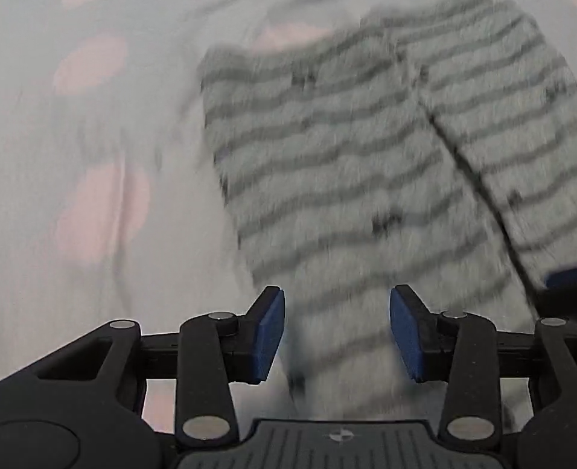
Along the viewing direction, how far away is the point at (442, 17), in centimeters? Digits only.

33.5

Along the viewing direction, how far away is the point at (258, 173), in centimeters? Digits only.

26.8

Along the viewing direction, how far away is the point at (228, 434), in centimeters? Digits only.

6.4

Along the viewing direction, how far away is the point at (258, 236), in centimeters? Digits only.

24.7

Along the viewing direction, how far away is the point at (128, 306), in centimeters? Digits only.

23.5

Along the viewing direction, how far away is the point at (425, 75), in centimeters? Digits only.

30.0

